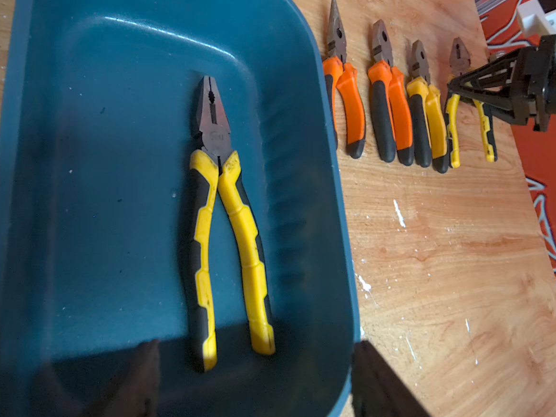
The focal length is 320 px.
[request] Tell me whether the jaws would still fall short of the pliers seen at 339,70 once pushed 51 centimeters along their axis. Return JSON.
[reply] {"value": false}
[request] Should the jaws be shifted right to match up with the blue tub seen at 142,13? Return JSON.
[reply] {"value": false}
[request] How far must I push the gripper forward so the fingertips line up with the blue tub seen at 142,13 in centimeters? Round it. Return JSON.
[reply] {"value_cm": 17}
[request] The pliers seen at 339,70, relative to the gripper: left side or right side? Return JSON.
[reply] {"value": "right"}
